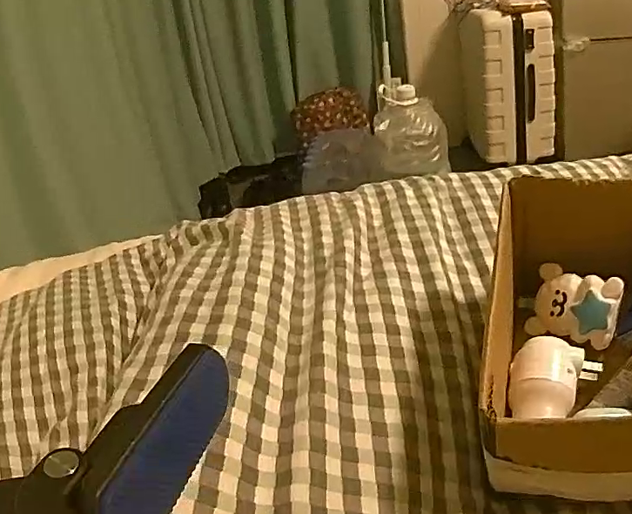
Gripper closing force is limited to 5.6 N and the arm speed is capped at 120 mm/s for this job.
Q: Quick one: the spot at pixel column 275, row 61 nearer the lens than the blue star seen at column 592, row 312? Return a boolean.
A: False
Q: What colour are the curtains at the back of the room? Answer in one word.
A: Green
Q: What is the distance between the camera and the spot at pixel column 599, row 53?
A: 1.64 meters
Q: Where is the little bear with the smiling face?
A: The bear is inside the open cardboard box on the bed.
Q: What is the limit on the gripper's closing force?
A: 5.6 N
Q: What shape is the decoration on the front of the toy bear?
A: It is a five-pointed star.
